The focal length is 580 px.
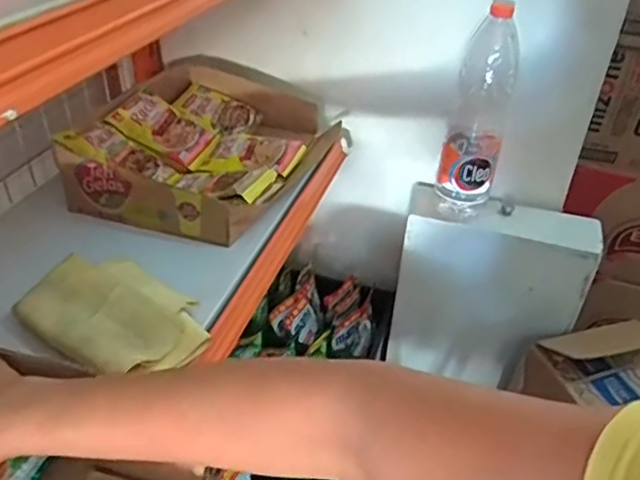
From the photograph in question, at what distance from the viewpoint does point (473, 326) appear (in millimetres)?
1052

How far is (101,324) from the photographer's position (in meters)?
0.578

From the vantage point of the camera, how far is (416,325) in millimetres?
1090

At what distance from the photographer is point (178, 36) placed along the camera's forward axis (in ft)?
3.418

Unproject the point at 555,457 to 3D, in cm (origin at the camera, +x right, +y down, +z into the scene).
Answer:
(9.6, 8.8, 23.4)

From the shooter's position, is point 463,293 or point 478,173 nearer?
point 478,173

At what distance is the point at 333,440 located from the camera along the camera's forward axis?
0.327m

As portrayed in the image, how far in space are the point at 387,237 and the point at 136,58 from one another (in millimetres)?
560

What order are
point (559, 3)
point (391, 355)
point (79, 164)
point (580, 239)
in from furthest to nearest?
point (391, 355)
point (580, 239)
point (559, 3)
point (79, 164)

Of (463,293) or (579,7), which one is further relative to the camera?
(463,293)

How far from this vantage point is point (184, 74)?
1.002 meters

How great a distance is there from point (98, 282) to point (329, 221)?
0.610 metres

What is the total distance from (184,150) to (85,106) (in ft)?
0.691

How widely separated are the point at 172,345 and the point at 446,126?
0.598 metres

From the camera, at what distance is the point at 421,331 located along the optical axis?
3.581 feet

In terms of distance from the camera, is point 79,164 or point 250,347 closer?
point 79,164

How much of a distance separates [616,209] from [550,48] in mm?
409

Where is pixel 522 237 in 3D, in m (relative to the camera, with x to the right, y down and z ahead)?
(0.323, -0.004, 0.918)

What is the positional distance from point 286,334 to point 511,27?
63.0cm

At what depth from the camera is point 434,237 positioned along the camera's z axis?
37.94 inches

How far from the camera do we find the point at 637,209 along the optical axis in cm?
107.9

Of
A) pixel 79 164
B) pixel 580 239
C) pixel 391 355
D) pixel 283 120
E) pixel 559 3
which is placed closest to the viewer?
pixel 79 164

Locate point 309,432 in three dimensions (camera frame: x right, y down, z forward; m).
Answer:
(-0.006, 0.109, 0.331)
